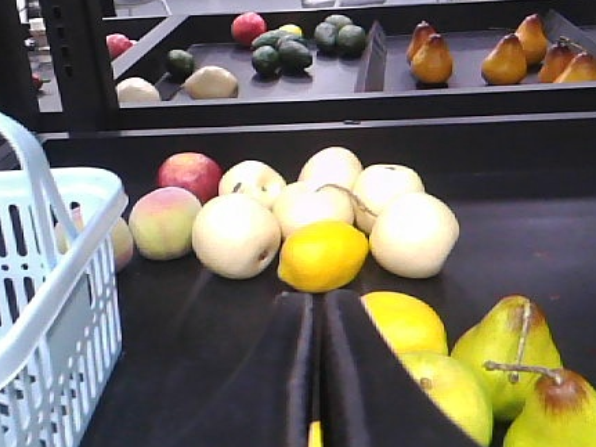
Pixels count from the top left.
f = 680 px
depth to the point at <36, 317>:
372 mm
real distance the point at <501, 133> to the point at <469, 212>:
134 mm
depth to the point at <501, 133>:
844 mm
